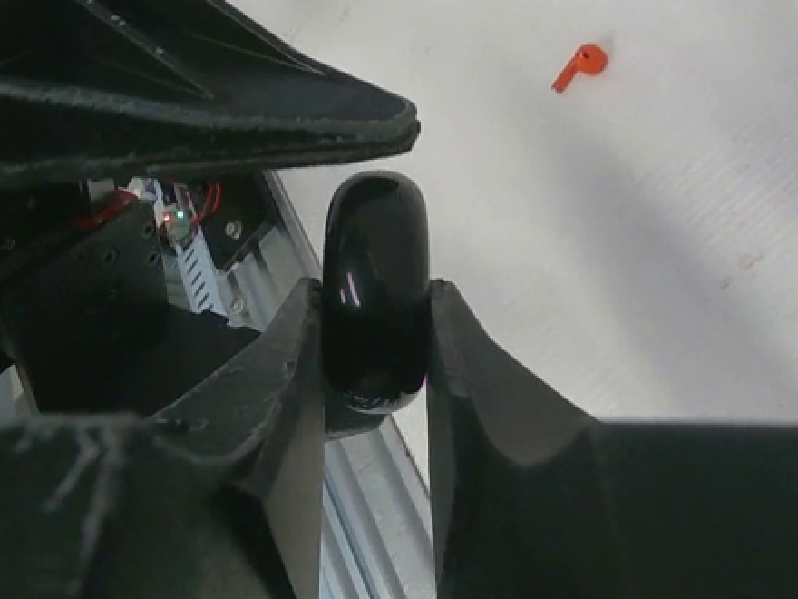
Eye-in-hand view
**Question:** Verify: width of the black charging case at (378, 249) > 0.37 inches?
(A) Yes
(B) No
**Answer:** A

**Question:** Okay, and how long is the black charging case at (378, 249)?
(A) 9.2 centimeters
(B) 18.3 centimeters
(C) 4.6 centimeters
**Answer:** C

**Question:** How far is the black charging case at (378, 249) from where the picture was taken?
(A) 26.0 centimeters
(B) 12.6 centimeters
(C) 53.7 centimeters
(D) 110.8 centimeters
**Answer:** B

